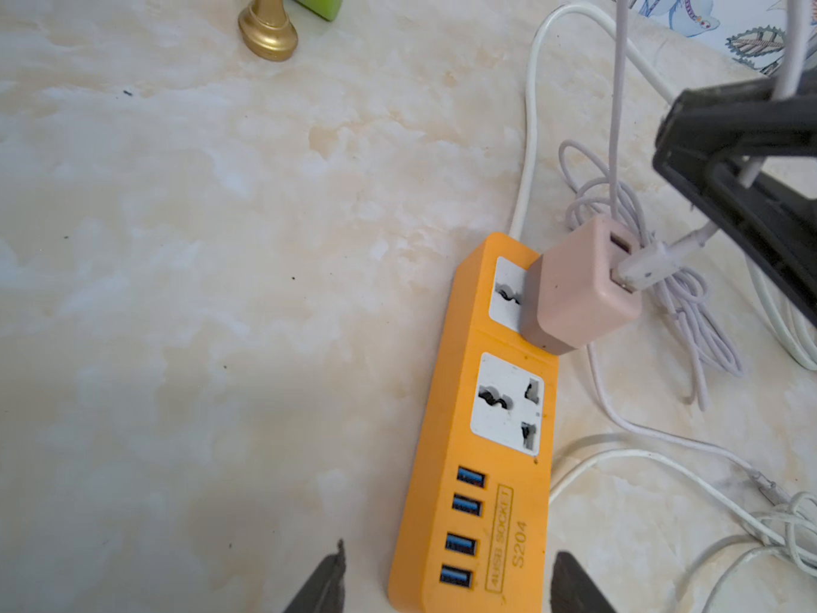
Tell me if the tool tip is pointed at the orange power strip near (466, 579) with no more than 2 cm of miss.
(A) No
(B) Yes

A

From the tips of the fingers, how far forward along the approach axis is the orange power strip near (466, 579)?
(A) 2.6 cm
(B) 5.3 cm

A

